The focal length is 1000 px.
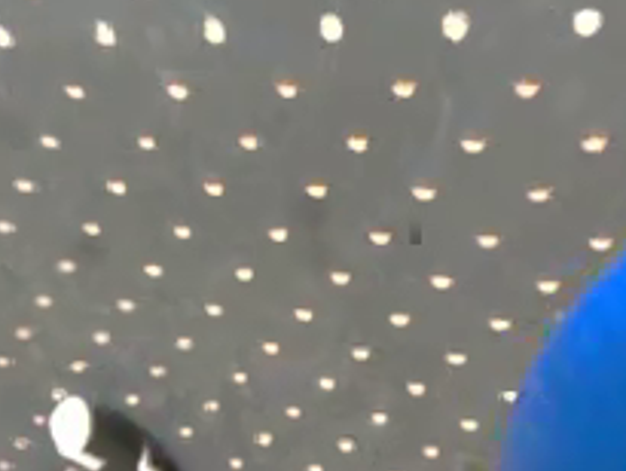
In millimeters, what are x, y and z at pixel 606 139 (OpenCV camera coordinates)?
(61, -20, 203)

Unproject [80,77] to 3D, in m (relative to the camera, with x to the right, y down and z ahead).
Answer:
(-0.050, -0.035, 0.241)

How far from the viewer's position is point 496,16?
0.193 metres

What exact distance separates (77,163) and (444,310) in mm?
95

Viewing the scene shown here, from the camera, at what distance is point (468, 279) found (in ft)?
0.779

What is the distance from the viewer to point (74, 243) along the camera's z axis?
10.73 inches

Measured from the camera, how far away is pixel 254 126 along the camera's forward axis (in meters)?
0.234

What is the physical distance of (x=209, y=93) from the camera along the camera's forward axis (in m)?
0.231

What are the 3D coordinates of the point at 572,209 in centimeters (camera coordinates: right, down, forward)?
(5.8, -0.6, 21.8)

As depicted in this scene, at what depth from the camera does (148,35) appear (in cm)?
22.8

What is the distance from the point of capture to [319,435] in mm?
290

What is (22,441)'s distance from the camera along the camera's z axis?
1.123 ft

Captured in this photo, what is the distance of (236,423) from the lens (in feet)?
0.983
